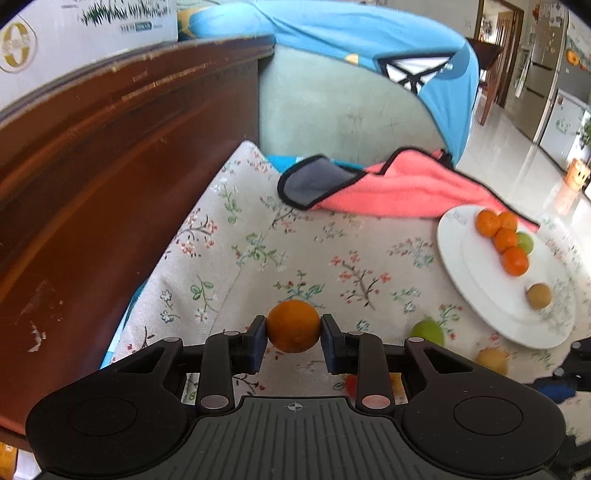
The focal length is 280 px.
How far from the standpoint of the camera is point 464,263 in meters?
0.240

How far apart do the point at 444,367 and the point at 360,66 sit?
35.9 centimetres

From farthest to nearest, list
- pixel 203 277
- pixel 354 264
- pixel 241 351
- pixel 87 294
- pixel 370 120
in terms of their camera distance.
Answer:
pixel 370 120
pixel 354 264
pixel 203 277
pixel 87 294
pixel 241 351

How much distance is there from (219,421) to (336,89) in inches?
15.21

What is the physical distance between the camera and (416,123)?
1.072 feet

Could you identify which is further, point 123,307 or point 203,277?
point 203,277

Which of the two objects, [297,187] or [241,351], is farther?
[297,187]

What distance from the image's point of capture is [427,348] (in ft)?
0.277

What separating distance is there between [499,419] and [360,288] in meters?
0.179

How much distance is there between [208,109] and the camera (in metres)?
0.222

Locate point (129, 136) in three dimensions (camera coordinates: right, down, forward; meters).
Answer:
(-0.103, -0.073, 0.136)

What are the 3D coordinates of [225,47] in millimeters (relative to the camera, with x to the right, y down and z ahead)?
(-61, -179, 182)

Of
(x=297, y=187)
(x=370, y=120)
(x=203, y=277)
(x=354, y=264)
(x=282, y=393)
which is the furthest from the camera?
(x=370, y=120)

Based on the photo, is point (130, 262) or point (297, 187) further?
point (297, 187)

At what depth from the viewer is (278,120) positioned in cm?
37.8

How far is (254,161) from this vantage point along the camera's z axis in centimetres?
30.6

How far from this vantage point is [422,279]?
233mm

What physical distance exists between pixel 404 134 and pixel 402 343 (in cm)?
29.4

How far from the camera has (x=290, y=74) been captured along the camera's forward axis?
323 millimetres

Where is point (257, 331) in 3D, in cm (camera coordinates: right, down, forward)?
(-1.7, 3.3, 11.7)

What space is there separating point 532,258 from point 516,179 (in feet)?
4.760

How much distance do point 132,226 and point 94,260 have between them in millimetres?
39

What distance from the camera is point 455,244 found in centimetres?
25.4
